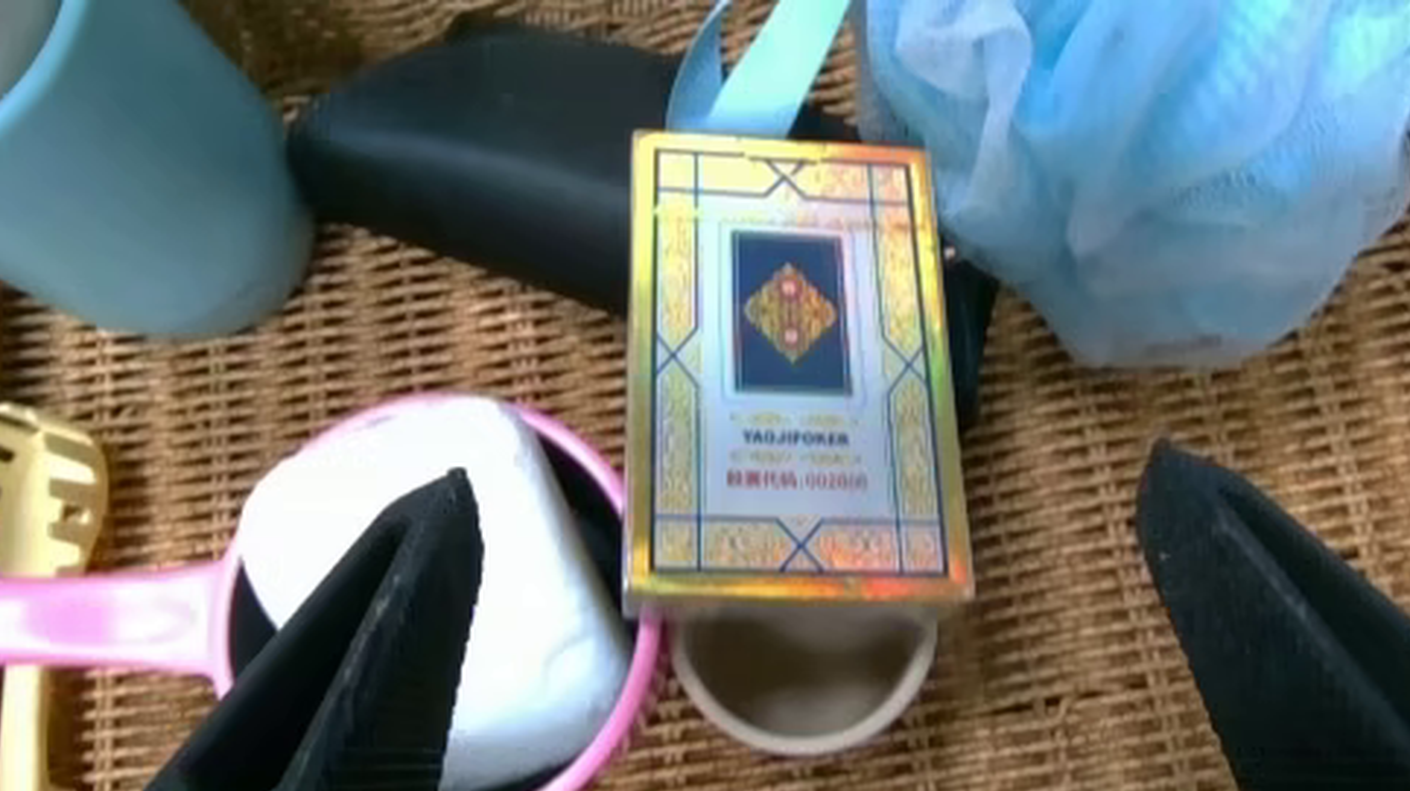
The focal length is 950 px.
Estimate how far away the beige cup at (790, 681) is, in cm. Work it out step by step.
Physical size: about 4.9 cm
Edges: (681, 680), (920, 684)
Size in pixels = sqrt((920 - 681)^2 + (684 - 680)^2) = 239 px
Depth = focal length * physical size / size in pixels = 950 * 4.9 / 239 = 19.5 cm
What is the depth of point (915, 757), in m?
0.227
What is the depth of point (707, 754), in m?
0.231
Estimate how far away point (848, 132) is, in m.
0.224
